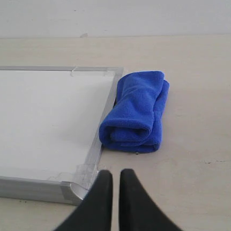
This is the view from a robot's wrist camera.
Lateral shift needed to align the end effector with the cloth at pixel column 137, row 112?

2.8 centimetres right

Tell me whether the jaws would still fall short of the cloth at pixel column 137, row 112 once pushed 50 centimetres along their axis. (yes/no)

no

